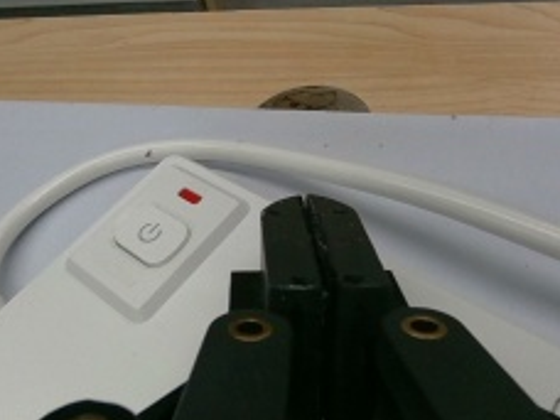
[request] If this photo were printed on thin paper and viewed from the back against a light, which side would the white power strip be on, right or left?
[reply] Right
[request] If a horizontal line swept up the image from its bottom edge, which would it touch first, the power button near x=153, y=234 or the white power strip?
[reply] The white power strip
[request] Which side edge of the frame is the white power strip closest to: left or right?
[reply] Left
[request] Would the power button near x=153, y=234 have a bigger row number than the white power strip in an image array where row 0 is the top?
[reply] No
